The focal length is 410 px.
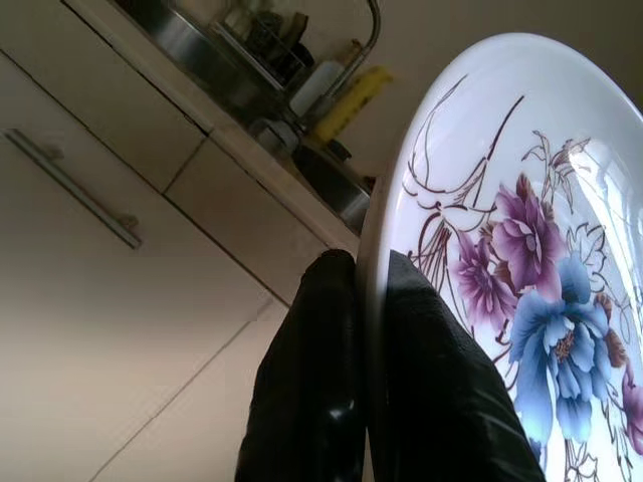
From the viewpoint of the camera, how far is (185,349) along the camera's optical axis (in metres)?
0.42

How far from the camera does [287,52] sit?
82.6 centimetres

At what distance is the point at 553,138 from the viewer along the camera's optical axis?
6.22 inches

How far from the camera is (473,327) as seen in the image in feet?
0.40

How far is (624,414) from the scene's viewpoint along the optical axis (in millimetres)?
153

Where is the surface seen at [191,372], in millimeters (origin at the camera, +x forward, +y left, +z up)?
(429, 140, -144)

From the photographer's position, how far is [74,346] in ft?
1.45

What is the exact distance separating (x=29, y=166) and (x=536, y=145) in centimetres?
42.7

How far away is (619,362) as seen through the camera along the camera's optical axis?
159 millimetres

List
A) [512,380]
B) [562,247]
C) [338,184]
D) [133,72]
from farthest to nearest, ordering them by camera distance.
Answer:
1. [338,184]
2. [133,72]
3. [562,247]
4. [512,380]

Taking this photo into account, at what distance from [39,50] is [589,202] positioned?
0.42 m

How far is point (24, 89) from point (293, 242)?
277mm

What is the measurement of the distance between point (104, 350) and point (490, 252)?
1.438 feet

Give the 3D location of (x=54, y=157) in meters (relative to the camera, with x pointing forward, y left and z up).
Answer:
(0.376, 0.251, 0.074)

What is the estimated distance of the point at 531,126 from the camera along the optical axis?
0.15 m

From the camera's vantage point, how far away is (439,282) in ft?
0.39

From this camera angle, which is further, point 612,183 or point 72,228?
point 72,228

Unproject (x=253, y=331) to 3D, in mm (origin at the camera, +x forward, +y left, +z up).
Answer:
(403, 69, -95)

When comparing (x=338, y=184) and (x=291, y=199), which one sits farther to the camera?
(x=338, y=184)

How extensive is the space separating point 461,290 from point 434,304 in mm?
59

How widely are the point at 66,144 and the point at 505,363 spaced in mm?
401

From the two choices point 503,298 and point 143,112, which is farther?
point 143,112

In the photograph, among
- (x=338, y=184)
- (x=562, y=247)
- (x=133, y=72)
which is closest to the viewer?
(x=562, y=247)
